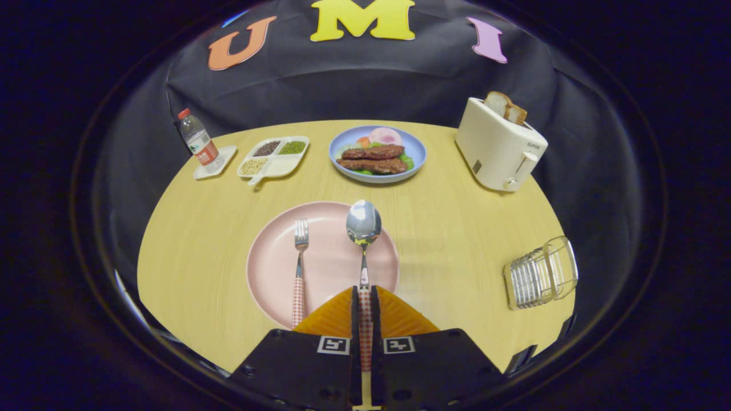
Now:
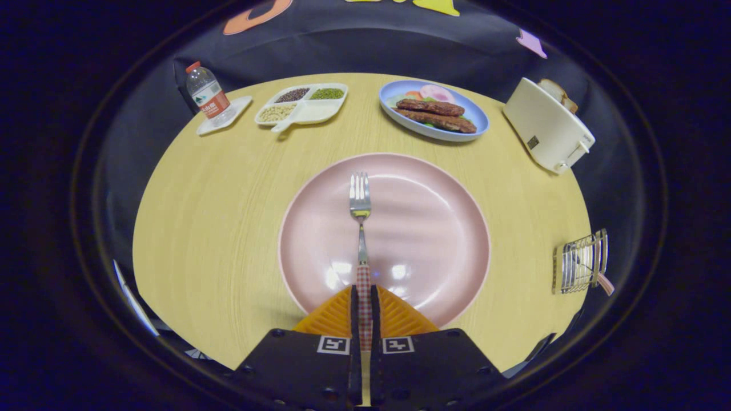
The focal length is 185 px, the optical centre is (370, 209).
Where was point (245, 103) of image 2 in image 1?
[231, 152]
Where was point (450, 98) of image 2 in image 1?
[396, 138]
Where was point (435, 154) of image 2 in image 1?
[370, 197]
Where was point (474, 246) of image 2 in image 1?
[391, 269]
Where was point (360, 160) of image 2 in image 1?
[304, 208]
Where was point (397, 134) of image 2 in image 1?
[341, 182]
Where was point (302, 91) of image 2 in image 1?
[274, 145]
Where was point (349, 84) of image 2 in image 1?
[311, 136]
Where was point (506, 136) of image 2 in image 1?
[452, 165]
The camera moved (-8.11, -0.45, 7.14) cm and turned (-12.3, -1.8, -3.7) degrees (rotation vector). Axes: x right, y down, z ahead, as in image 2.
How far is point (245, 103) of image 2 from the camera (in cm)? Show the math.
Match in image 1: (231, 152)
Lens distortion: too large to triangulate
Depth ≈ 27.5 cm
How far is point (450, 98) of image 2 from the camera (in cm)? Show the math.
Match in image 1: (396, 138)
Lens distortion: too large to triangulate
Depth ≈ 29.7 cm
